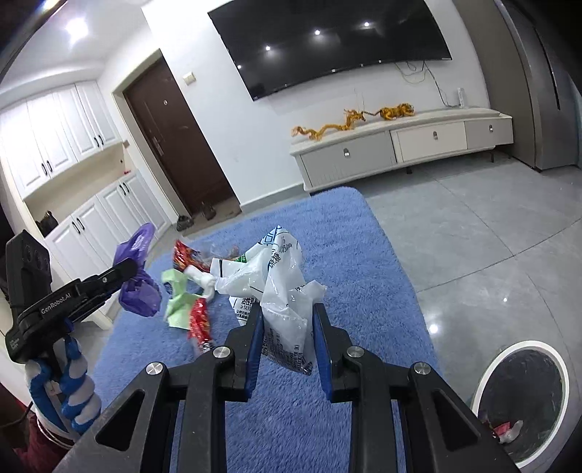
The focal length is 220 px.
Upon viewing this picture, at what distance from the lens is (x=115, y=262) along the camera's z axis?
177mm

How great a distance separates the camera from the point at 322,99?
4.152ft

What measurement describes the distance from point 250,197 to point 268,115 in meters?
0.697

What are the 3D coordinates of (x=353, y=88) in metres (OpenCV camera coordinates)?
(0.450, -1.129, 1.183)

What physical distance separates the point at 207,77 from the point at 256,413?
1835mm

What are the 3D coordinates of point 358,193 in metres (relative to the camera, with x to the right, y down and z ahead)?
(0.137, -0.115, 0.404)

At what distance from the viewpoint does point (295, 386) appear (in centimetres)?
17.8

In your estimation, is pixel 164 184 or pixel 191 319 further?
pixel 164 184

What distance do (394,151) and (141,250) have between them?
1.444 m

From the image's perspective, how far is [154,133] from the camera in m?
1.963

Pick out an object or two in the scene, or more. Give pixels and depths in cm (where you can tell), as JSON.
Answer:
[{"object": "white printed plastic bag", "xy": [280, 277], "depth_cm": 11.0}, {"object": "white-rimmed trash bin", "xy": [520, 400]}, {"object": "brown door", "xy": [175, 141], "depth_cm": 203.5}]

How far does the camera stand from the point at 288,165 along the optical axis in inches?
63.33

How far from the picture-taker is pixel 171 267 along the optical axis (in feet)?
1.629

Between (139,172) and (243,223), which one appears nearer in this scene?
(243,223)

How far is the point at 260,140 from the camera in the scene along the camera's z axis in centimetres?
149.4

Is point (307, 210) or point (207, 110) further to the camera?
point (207, 110)

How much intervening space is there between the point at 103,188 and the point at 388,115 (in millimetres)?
2613

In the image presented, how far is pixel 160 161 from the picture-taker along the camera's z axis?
217.9cm
